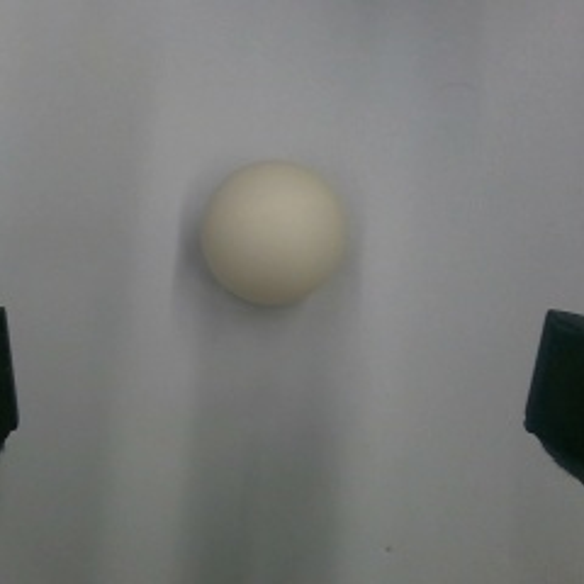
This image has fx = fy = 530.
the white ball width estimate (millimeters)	39
